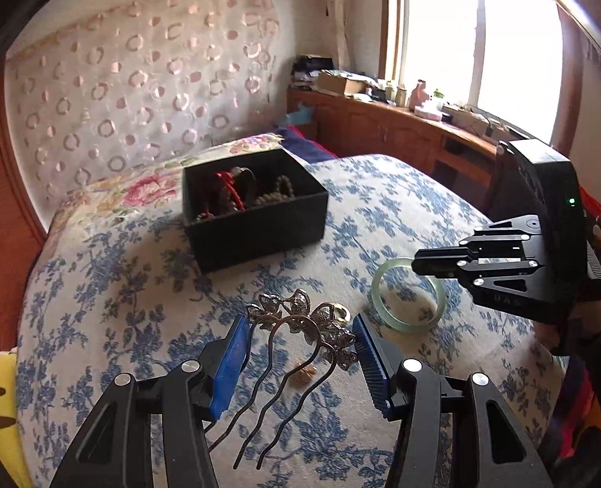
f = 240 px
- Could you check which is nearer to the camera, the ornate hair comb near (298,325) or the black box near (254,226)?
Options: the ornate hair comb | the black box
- the ornate hair comb
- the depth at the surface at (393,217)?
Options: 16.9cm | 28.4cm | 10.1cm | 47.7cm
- 28.4cm
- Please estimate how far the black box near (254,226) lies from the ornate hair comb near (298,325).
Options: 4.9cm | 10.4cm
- 10.4cm
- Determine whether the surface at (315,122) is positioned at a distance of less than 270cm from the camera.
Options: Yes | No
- Yes
